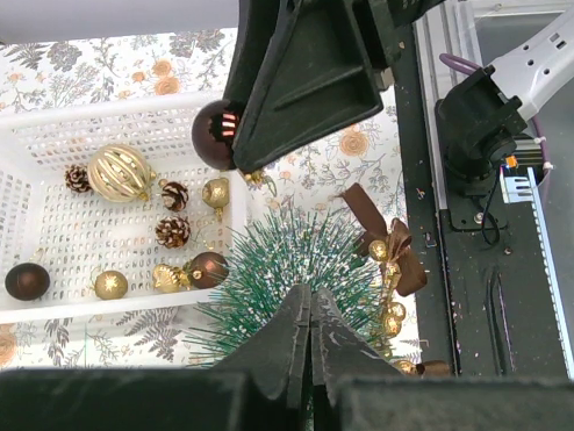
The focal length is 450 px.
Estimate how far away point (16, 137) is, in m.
0.580
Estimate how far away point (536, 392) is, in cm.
3.4
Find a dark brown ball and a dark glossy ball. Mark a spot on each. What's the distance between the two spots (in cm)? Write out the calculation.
Dark brown ball: pixel (206, 270), depth ≈ 53.2 cm
Dark glossy ball: pixel (28, 280), depth ≈ 54.8 cm
Gap across the image ≈ 22.3 cm
Depth gap = 54.8 - 53.2 = 1.6 cm
Straight-line distance = √(gap across the image² + depth gap²) = √(22.3² + 1.6²) = 22.4 cm
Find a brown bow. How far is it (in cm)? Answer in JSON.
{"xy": [413, 280], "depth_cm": 32.3}
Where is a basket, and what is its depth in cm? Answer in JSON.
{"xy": [13, 210], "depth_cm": 62.1}
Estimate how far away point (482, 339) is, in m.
0.530
